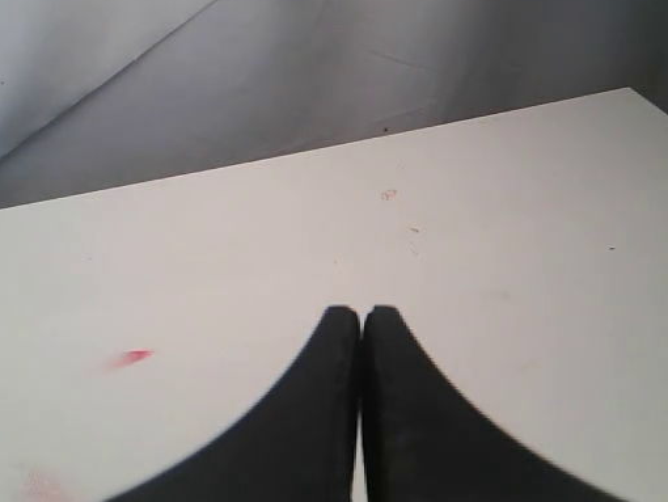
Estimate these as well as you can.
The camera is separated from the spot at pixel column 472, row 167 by 61.4 cm.
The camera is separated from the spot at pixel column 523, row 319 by 43.1 cm.
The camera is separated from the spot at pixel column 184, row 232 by 60.9 cm.
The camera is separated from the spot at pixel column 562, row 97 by 98.4 cm.
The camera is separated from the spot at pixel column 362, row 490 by 34.8 cm.
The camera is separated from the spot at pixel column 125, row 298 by 53.6 cm.
